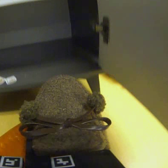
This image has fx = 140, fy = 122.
For this image, is the spot at pixel (137, 24) less than 400 mm away from the camera?

yes

How do the spot at pixel (116, 117) and the spot at pixel (4, 79) compare, which is closer to the camera?

the spot at pixel (4, 79)

depth from camera for the spot at pixel (87, 24)
Roughly is fine.

370 mm

